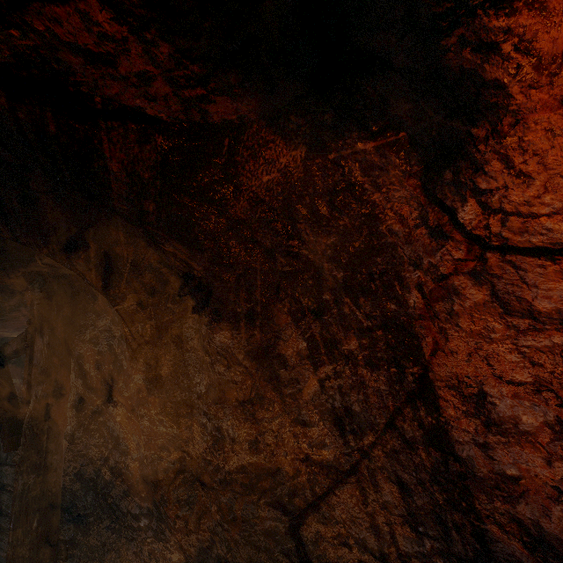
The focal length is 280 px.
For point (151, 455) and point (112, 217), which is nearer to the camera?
point (112, 217)

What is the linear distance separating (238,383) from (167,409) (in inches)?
34.3

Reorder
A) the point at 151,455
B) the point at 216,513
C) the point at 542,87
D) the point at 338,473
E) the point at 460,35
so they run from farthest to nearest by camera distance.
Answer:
1. the point at 151,455
2. the point at 216,513
3. the point at 338,473
4. the point at 460,35
5. the point at 542,87

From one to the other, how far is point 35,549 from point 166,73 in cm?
415

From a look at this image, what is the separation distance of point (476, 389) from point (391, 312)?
56cm

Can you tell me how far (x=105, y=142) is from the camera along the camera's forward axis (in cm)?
148

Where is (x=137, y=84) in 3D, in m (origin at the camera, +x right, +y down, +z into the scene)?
(-0.69, -0.95, 1.35)

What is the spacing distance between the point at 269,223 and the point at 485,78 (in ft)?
4.40

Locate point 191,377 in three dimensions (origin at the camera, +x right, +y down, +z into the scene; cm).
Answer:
(-79, 84, 246)

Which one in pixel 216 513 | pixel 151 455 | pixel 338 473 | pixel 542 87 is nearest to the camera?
pixel 542 87

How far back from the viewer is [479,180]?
1.41 m

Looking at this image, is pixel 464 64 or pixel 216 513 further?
pixel 216 513

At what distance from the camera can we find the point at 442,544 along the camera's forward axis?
60.7 inches

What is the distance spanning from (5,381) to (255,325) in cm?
386

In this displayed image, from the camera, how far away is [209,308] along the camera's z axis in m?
2.12

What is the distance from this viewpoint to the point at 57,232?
2217mm

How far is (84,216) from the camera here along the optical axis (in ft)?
7.27

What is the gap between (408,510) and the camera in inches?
64.7

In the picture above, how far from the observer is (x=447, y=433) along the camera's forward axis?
4.88ft

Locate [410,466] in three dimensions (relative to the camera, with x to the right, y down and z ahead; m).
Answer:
(0.75, 1.08, 1.64)

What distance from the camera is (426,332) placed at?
5.18 ft

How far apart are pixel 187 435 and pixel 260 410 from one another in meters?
0.84
